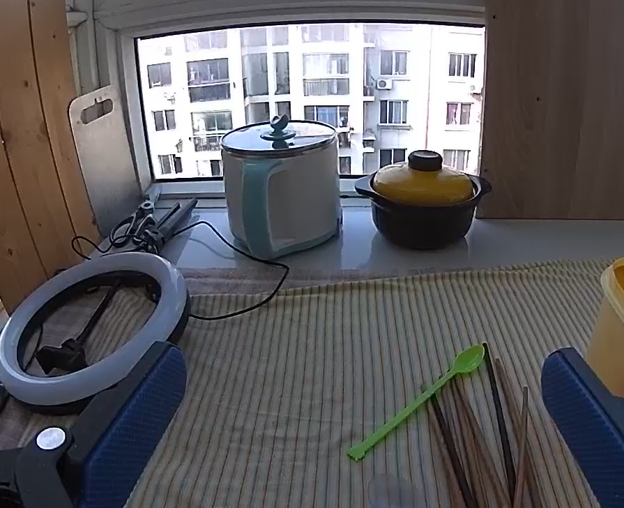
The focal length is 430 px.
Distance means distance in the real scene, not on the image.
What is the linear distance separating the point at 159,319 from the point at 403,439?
0.812ft

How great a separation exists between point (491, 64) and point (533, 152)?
0.513ft

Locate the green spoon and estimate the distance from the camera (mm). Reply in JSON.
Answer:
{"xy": [420, 404], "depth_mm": 352}

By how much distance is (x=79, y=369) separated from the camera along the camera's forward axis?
0.38 metres

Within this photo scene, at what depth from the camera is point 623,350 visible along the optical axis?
0.24 m

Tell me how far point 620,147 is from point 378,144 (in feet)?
1.42

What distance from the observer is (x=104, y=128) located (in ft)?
2.08

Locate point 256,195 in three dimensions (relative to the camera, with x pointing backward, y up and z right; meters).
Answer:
(-0.507, 0.070, -0.066)

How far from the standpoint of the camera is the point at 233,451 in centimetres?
32.5

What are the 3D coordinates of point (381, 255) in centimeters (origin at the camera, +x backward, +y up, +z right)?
(-58.2, -0.2, 9.5)

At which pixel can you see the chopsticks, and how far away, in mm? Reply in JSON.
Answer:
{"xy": [470, 487], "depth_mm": 276}

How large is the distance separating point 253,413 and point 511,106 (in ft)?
1.80

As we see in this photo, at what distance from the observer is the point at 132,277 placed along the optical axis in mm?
501

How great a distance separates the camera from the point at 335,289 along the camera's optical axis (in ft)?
1.67

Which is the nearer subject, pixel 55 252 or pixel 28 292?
pixel 28 292

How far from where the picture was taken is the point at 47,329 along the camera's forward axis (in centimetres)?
45.7

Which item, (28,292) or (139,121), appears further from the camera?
(139,121)

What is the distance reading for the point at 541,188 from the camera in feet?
2.05

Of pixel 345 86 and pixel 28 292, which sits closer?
pixel 28 292
